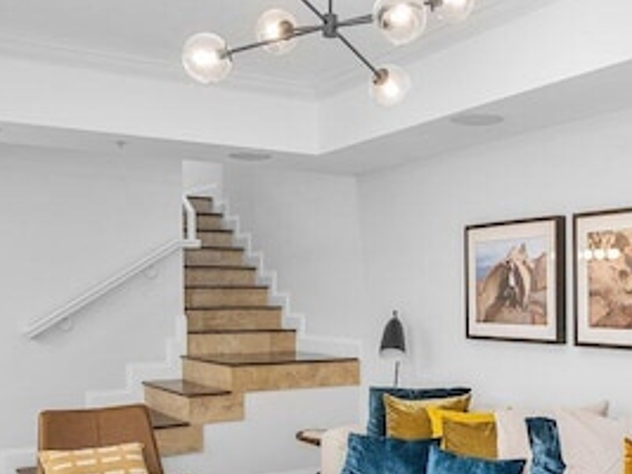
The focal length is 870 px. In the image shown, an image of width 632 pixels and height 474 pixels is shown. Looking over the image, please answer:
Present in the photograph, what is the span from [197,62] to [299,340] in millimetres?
4295

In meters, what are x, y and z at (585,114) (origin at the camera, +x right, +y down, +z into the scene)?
(1.28, -0.58, 4.08)

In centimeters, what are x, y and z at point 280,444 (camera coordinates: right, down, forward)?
(-24, 142, 593)

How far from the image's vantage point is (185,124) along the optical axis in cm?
493

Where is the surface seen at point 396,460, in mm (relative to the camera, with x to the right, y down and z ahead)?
(387, 1083, 4125)

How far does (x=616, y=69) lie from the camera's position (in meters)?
3.31

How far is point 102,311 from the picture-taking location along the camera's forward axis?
6322mm

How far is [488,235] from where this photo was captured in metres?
4.69

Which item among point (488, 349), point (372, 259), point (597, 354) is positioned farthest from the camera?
point (372, 259)

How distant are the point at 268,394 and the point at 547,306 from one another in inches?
90.5

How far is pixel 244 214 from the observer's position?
812cm

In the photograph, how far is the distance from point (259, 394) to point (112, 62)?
7.70ft

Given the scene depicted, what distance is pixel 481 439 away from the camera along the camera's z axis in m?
3.91

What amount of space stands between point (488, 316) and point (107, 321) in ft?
9.52

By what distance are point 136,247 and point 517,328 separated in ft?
10.0

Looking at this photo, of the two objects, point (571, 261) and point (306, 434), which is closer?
point (571, 261)

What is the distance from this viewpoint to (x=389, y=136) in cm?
465

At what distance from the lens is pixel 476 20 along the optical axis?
12.7 ft

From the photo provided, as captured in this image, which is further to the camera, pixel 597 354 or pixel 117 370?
pixel 117 370

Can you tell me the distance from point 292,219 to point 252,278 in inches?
31.5

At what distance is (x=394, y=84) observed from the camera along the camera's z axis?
2895mm

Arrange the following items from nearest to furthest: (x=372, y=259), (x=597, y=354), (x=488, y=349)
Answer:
(x=597, y=354)
(x=488, y=349)
(x=372, y=259)
